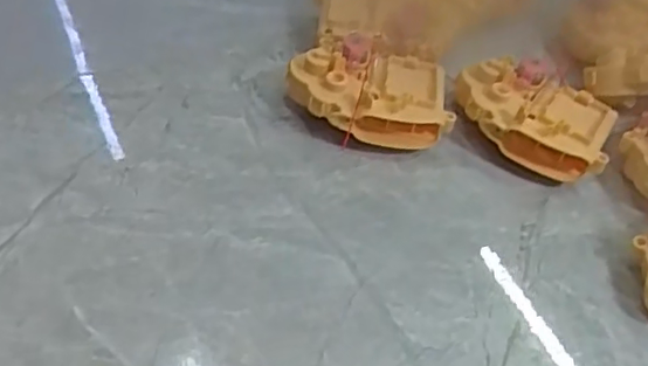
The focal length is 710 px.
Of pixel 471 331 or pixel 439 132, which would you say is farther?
pixel 439 132

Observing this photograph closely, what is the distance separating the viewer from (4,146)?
0.416 metres

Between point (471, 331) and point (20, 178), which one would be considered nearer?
point (471, 331)

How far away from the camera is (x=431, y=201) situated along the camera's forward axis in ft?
1.385

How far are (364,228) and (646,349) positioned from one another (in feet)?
0.527

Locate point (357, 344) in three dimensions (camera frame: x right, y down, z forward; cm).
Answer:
(1.7, 8.0, 35.3)

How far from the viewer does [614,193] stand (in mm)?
440

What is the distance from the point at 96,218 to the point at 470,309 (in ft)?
0.684

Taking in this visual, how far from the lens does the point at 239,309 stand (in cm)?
36.2

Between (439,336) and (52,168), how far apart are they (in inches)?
9.29

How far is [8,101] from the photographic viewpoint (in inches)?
17.34

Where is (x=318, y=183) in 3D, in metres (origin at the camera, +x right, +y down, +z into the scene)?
(-0.003, 0.000, 0.426)

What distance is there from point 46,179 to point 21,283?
2.74 inches

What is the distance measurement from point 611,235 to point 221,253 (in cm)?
22.9

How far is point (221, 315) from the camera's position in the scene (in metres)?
0.356

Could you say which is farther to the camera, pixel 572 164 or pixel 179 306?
pixel 572 164

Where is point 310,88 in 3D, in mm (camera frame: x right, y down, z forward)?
(-8, -59, 442)

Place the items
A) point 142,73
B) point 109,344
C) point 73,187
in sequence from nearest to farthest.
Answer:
point 109,344
point 73,187
point 142,73

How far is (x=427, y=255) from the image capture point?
397 millimetres

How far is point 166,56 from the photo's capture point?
48.9 cm

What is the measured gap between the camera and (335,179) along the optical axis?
0.427 meters

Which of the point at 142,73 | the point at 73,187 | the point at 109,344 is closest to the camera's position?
the point at 109,344

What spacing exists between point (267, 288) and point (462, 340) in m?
0.104
